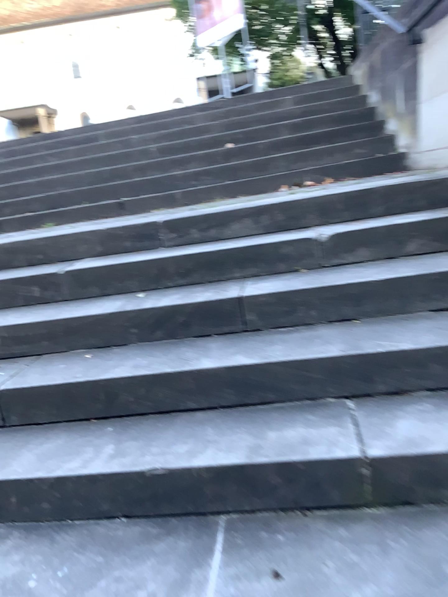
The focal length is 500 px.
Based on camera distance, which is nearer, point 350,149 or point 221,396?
point 221,396

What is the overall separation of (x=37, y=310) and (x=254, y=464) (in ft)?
4.35

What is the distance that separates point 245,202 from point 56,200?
2.51 metres

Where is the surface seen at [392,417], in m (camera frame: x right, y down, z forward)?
(0.48, 0.36, 1.41)

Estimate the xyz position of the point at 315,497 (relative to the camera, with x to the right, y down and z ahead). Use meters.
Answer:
(0.24, 0.53, 1.28)

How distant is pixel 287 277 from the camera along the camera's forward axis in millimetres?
2053

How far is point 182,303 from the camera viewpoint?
1.94 meters

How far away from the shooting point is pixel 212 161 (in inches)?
176

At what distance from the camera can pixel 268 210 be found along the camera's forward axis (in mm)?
2477

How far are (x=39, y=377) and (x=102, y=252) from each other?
92 cm

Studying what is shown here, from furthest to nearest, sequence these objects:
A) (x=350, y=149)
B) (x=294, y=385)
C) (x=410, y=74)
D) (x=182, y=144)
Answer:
(x=182, y=144)
(x=350, y=149)
(x=410, y=74)
(x=294, y=385)

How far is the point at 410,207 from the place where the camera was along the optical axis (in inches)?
87.7

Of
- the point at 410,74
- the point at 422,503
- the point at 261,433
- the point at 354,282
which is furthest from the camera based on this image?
the point at 410,74

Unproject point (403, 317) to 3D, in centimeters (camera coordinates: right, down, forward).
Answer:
(65, 9, 178)

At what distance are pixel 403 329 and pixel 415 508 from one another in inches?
24.4

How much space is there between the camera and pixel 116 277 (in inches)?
90.0

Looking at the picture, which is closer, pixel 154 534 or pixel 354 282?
pixel 154 534

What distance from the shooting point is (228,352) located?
1735 mm

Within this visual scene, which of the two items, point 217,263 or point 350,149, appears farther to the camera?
point 350,149

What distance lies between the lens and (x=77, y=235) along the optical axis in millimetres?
2686

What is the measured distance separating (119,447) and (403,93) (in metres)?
3.64

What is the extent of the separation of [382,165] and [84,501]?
3.05m

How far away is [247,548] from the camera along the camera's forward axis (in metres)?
1.22
